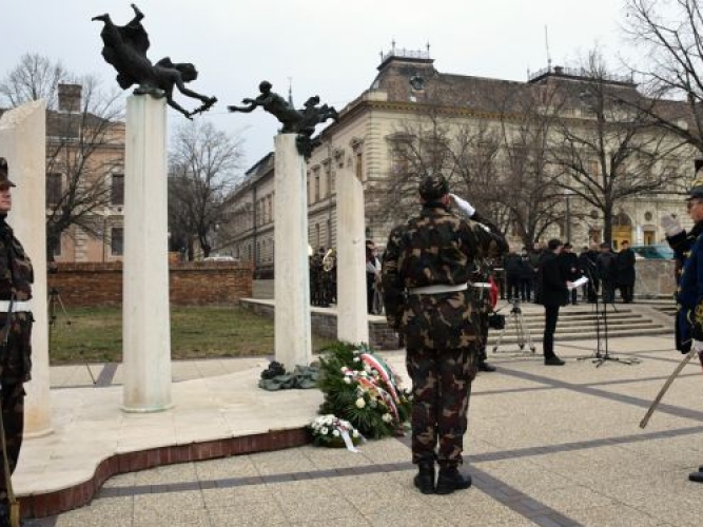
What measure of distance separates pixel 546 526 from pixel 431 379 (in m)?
1.19

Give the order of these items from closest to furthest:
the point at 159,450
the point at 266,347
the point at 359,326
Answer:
1. the point at 159,450
2. the point at 359,326
3. the point at 266,347

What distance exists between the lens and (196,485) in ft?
16.9

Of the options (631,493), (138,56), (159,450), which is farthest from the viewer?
(138,56)

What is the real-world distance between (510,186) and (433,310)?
28.1 meters

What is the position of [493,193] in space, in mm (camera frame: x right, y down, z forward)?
(6557, -3229, 31320)

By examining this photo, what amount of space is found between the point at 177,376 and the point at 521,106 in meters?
34.2

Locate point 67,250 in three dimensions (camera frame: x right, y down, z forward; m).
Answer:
(-23.18, -1.08, 55.89)

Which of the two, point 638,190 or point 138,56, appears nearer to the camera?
point 138,56

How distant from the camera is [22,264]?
162 inches

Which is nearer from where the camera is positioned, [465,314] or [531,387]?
[465,314]

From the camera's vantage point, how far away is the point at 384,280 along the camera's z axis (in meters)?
4.88

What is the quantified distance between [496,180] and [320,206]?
32.3 meters

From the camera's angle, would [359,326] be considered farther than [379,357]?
Yes

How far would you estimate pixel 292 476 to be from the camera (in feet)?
17.4

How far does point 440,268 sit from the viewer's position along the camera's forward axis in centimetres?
473

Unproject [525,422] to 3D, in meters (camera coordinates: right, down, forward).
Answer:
(1.84, 1.68, 7.18)

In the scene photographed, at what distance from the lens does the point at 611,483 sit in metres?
4.95

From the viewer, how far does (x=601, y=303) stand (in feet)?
69.2

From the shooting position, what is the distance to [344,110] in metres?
57.5

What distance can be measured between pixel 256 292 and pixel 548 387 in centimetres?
2359

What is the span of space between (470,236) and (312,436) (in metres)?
2.65

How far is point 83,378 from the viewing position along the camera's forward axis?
1064 centimetres
